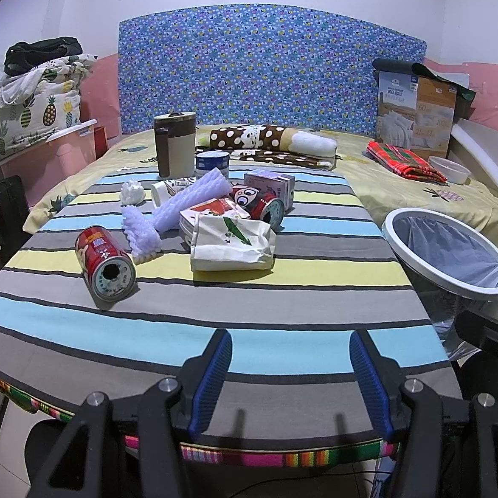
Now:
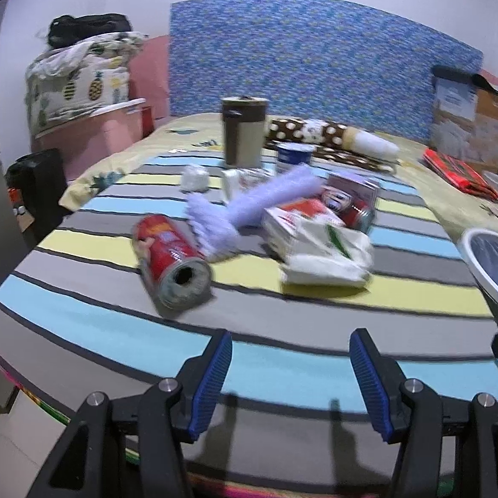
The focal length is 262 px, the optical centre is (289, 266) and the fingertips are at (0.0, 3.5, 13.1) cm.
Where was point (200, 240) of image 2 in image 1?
[131, 244]
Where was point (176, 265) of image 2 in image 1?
[103, 263]
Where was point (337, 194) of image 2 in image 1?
[247, 191]
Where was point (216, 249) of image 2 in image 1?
[143, 250]
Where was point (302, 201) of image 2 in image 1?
[214, 200]
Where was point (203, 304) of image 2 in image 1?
[130, 295]
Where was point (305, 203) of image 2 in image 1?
[216, 202]
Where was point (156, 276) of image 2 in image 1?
[90, 275]
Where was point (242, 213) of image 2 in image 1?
[164, 218]
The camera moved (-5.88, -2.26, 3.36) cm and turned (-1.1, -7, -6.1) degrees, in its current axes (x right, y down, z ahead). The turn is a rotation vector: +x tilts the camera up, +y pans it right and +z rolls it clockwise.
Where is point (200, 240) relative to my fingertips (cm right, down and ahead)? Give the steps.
In image 1: (131, 244)
Lens distortion: too large to triangulate
Depth ≈ 25.7 cm
Right of the camera ≈ -9.2 cm
Down from the camera ≈ -2.7 cm
Offset = (right, down, depth) − fingertips = (-9.2, -2.7, 25.7) − (0.0, 3.5, 13.1) = (-9.2, -6.2, 12.6) cm
Between the fingers? no
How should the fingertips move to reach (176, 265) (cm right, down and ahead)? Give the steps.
In image 1: (103, 263)
Lens distortion: too large to triangulate
Depth ≈ 17.6 cm
Right of the camera ≈ -8.1 cm
Down from the camera ≈ -0.1 cm
Offset = (right, down, depth) − fingertips = (-8.1, -0.1, 17.6) − (0.0, 3.5, 13.1) = (-8.1, -3.6, 4.5) cm
Between the fingers? no
